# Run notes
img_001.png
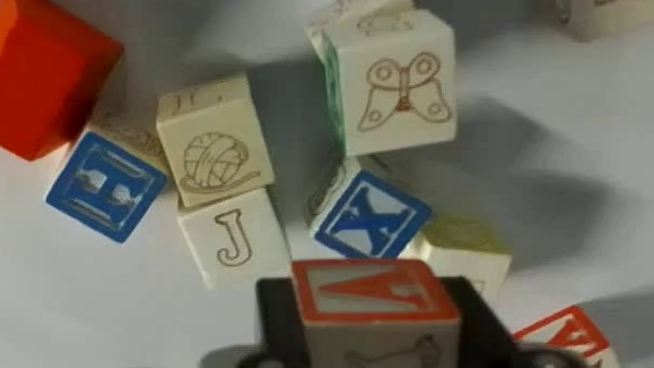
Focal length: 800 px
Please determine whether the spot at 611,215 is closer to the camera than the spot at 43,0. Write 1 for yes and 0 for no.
0
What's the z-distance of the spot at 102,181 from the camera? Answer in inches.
~9.6 in
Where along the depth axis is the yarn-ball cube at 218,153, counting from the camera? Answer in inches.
~9.8 in
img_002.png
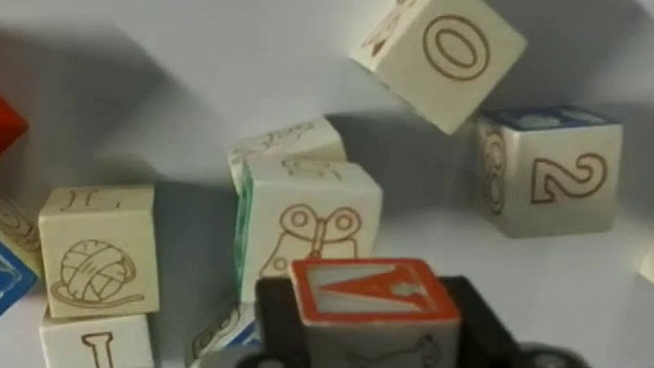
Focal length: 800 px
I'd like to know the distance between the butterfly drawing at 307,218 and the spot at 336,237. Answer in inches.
~0.3 in
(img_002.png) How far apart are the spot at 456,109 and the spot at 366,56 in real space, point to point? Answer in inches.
~1.1 in
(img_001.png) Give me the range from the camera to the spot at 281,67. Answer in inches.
~10.7 in
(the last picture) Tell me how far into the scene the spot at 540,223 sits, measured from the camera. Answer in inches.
~9.1 in
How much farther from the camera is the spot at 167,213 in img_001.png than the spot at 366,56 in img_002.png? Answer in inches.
2.7 in
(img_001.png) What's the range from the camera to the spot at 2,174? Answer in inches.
~10.7 in
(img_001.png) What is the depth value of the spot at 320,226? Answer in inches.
~10.5 in
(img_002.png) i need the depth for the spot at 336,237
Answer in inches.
~7.4 in
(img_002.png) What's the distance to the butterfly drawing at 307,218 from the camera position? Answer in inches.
~7.3 in
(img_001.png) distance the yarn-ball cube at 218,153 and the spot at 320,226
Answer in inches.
~1.7 in
